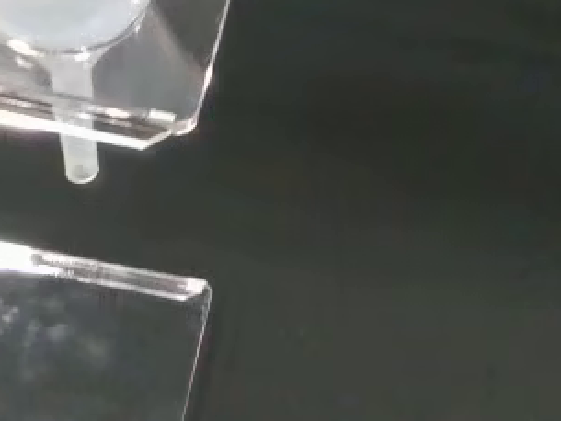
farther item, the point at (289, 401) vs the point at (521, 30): the point at (521, 30)
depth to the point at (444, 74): 22.1 inches
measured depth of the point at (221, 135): 20.4 inches
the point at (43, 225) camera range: 18.7 inches
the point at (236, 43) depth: 22.0 inches
